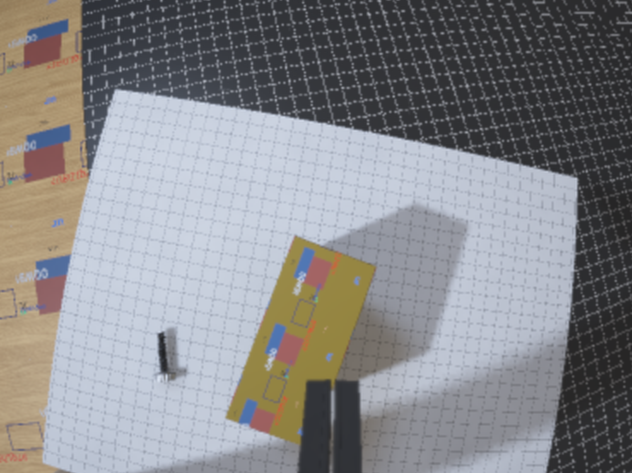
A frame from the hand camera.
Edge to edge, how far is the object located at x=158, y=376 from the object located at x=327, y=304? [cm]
About 6.6 centimetres.
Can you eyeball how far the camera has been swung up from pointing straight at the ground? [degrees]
About 10°.
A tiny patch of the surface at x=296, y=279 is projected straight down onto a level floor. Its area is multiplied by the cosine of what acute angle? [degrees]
About 0°.
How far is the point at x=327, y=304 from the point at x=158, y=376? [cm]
About 23.2 centimetres.
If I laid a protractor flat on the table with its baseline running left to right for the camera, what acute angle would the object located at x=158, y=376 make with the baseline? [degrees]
About 85°.
